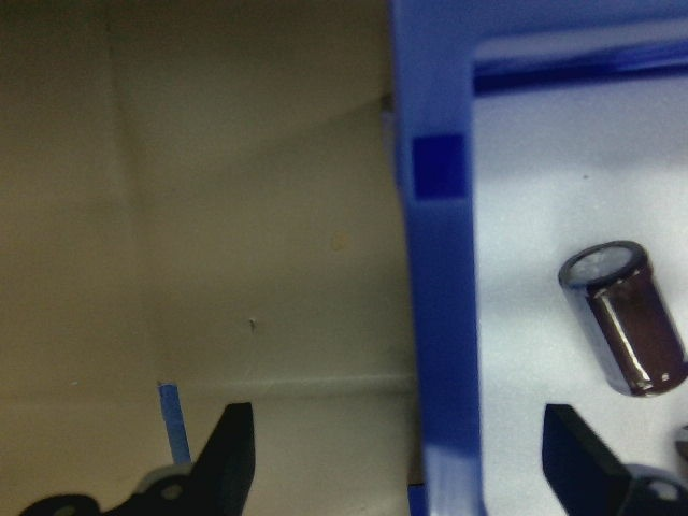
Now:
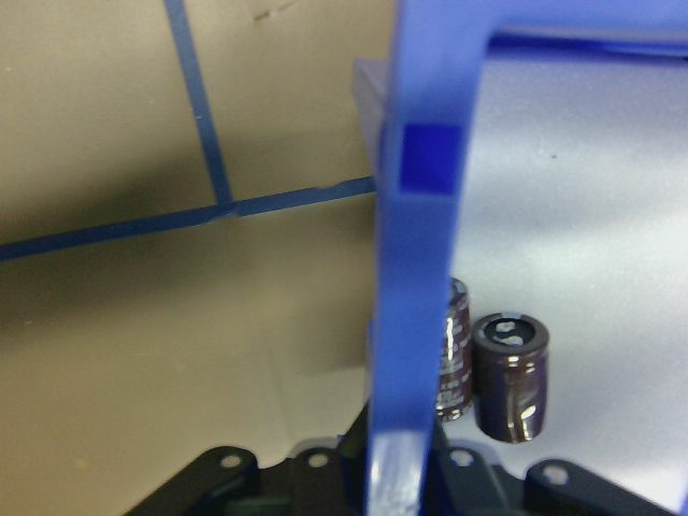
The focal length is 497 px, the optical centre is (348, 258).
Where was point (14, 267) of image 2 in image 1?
out of view
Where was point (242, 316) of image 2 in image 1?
out of view
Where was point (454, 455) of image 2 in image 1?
on the gripper
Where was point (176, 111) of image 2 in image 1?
out of view
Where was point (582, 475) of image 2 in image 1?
on the gripper
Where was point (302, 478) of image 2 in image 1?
on the gripper
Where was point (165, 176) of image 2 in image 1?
out of view
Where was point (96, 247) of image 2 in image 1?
out of view
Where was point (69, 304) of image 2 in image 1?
out of view
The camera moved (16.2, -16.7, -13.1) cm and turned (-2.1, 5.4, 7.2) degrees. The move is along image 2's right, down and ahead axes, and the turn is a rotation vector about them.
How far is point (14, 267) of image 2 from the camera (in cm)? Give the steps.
Match in image 1: out of view, so can't triangulate
Depth ≈ 30.6 cm
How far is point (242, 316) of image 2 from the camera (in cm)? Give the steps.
Match in image 1: out of view, so can't triangulate
Depth ≈ 32.9 cm
